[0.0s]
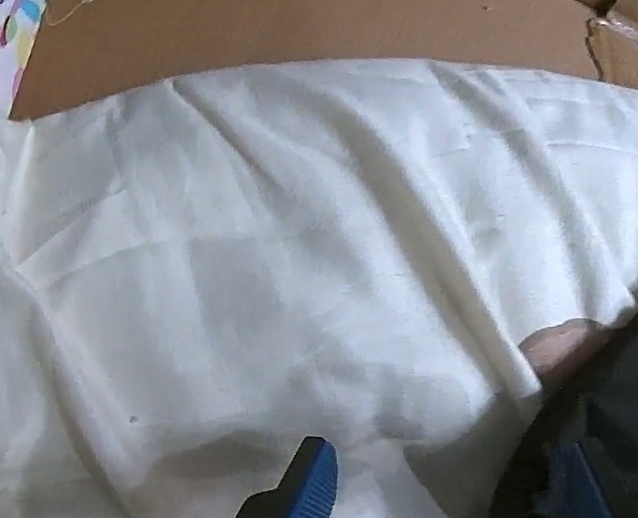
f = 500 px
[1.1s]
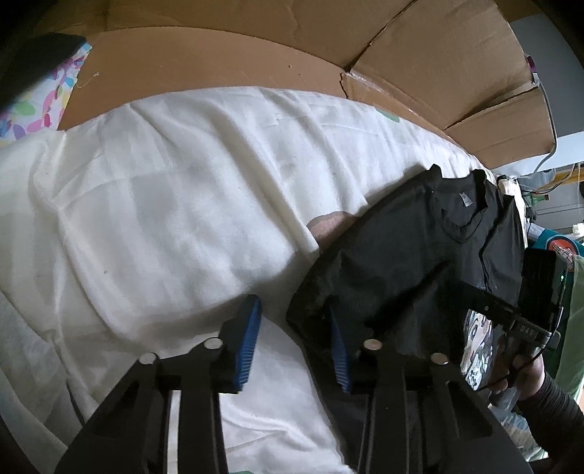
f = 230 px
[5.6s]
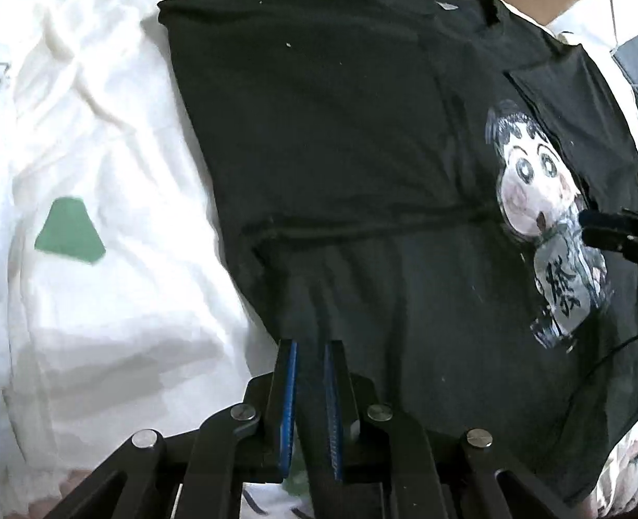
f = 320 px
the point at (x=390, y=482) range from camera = 2.1 inches
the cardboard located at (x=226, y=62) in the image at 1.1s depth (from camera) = 5.4 inches
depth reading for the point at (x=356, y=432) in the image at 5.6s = 2.9 inches
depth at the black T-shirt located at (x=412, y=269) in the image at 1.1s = 6.5 inches
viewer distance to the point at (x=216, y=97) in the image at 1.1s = 4.4 inches
